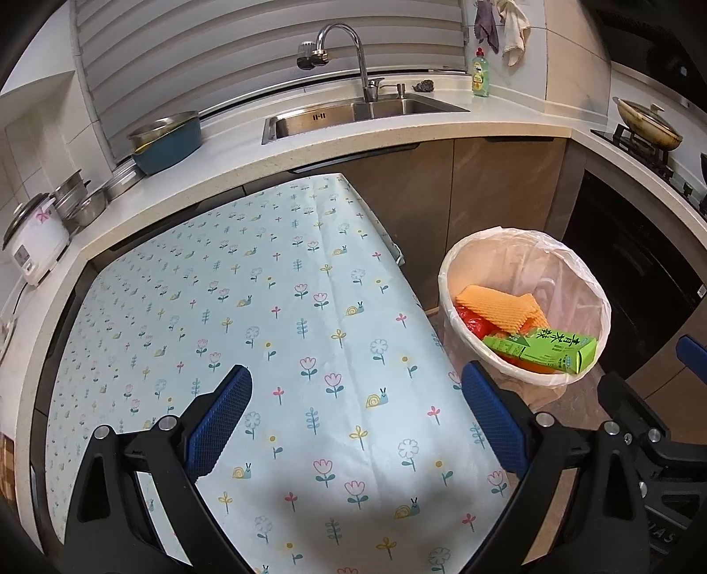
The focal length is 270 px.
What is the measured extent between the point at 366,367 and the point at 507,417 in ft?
0.563

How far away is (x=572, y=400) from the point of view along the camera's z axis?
735 mm

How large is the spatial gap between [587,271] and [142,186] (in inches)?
42.65

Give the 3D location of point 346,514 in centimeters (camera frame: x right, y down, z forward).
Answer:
(-0.6, 17.0, 15.0)

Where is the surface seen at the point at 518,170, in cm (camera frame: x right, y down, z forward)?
(50.6, -35.8, 67.1)

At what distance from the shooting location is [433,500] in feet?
0.487

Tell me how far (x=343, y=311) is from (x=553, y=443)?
239mm

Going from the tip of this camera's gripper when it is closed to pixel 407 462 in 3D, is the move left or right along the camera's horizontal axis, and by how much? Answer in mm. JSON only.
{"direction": "right", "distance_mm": 40}

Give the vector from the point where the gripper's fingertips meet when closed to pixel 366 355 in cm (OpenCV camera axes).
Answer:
(1.1, 2.8, 11.3)

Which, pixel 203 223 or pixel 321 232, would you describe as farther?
pixel 203 223

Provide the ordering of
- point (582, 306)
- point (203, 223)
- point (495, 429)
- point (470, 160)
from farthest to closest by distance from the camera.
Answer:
point (470, 160)
point (203, 223)
point (582, 306)
point (495, 429)

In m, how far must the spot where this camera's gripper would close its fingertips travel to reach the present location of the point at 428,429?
0.114

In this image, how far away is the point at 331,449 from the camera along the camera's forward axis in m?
0.188

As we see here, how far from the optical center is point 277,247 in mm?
374

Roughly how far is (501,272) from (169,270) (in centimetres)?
57.0

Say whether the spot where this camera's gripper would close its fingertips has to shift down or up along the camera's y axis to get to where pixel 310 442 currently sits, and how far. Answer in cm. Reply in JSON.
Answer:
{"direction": "down", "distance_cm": 9.2}

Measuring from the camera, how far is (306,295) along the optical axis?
0.304m

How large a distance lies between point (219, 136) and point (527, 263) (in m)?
1.033

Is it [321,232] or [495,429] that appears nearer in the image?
[495,429]

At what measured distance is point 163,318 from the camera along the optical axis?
1.036 ft

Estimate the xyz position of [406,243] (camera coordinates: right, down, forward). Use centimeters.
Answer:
(15.0, -12.4, 77.1)

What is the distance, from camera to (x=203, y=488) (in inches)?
6.49

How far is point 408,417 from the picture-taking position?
198 mm

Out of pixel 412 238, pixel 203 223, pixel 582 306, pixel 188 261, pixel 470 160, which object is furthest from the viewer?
pixel 412 238

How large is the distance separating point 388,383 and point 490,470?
0.116 meters

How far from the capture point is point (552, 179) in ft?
2.381
